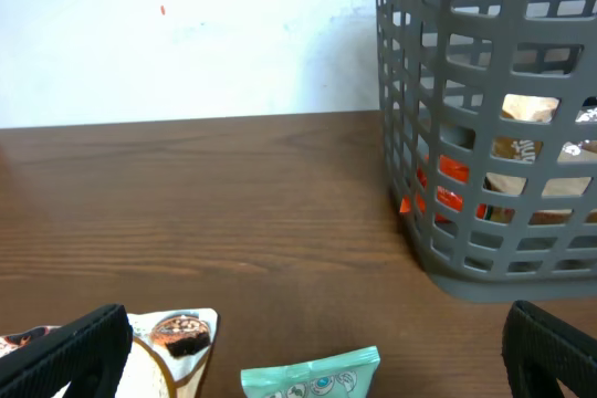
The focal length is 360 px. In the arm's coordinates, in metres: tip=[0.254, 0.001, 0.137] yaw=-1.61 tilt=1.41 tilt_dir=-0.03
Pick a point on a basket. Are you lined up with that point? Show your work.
Basket: pixel (535, 243)
Going straight down, the gripper lands: below the picture
Offset right in the picture ≈ 0.150 m
Offset up in the picture ≈ 0.114 m
Picture right, in the arm's axes = (cos(yaw), sin(yaw)) = (cos(-1.61), sin(-1.61)) = (-0.039, -0.999)
Picture up, in the arm's axes = (-sin(yaw), cos(yaw)) = (0.999, -0.039)
Move = offset right × picture right + offset up × picture up = 0.150 × (-0.039, -0.999) + 0.114 × (0.999, -0.039) = (0.108, -0.154) m
Goal = tip + move = (0.254, 0.001) + (0.108, -0.154) = (0.362, -0.153) m
Length of the move = √(0.108² + (-0.154)²) = 0.188 m
Lined up (within 0.02 m)? 0.188 ≥ 0.02, so no
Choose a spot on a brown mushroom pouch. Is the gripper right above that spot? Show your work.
Brown mushroom pouch: pixel (175, 333)
Going straight down, the gripper lands: below the picture
Offset right in the picture ≈ -0.096 m
Offset up in the picture ≈ 0.099 m
Picture right, in the arm's axes = (cos(yaw), sin(yaw)) = (cos(-1.61), sin(-1.61)) = (-0.039, -0.999)
Picture up, in the arm's axes = (-sin(yaw), cos(yaw)) = (0.999, -0.039)
Move = offset right × picture right + offset up × picture up = -0.096 × (-0.039, -0.999) + 0.099 × (0.999, -0.039) = (0.103, 0.092) m
Goal = tip + move = (0.254, 0.001) + (0.103, 0.092) = (0.357, 0.093) m
Length of the move = √(0.103² + 0.092²) = 0.138 m
Lined up (within 0.02 m)? 0.138 ≥ 0.02, so no
